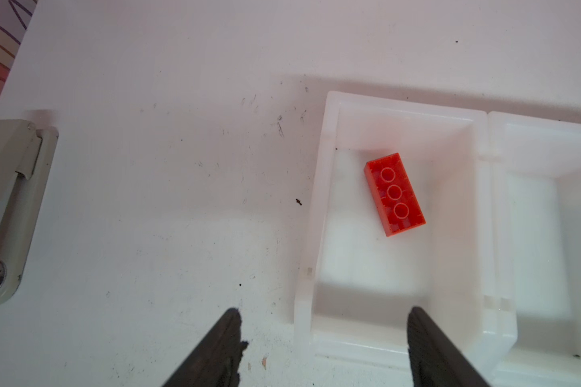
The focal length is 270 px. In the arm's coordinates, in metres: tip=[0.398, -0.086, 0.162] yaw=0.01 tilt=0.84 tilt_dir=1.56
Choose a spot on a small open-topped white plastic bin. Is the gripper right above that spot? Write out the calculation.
Small open-topped white plastic bin: pixel (435, 267)
Going straight down, the gripper lands at: (319, 308)
Gap right in the image ≈ 0.102 m
Gap up in the image ≈ 0.026 m
Image right, in the arm's axes = (cos(yaw), sin(yaw)) = (cos(0.01), sin(0.01)) = (1.000, 0.010)
Image up, in the arm's axes = (-sin(yaw), cos(yaw)) = (-0.010, 1.000)
Move = gap right * image right + gap up * image up = 0.102 * (1.000, 0.010) + 0.026 * (-0.010, 1.000) = (0.102, 0.027) m
Target = tip + move = (0.398, -0.086) + (0.102, 0.027) = (0.500, -0.059) m
Length of the move = sqrt(0.102^2 + 0.027^2) = 0.106 m
Lined up (within 0.02 m)? 0.106 >= 0.02, so no
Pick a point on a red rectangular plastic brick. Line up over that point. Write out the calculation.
Red rectangular plastic brick: pixel (390, 185)
Going straight down, the gripper lands at: (319, 308)
Gap right in the image ≈ 0.063 m
Gap up in the image ≈ 0.089 m
Image right, in the arm's axes = (cos(yaw), sin(yaw)) = (cos(0.01), sin(0.01)) = (1.000, 0.010)
Image up, in the arm's axes = (-sin(yaw), cos(yaw)) = (-0.010, 1.000)
Move = gap right * image right + gap up * image up = 0.063 * (1.000, 0.010) + 0.089 * (-0.010, 1.000) = (0.062, 0.090) m
Target = tip + move = (0.398, -0.086) + (0.062, 0.090) = (0.460, 0.004) m
Length of the move = sqrt(0.062^2 + 0.090^2) = 0.109 m
Lined up already (within 0.02 m)? 0.109 >= 0.02, so no
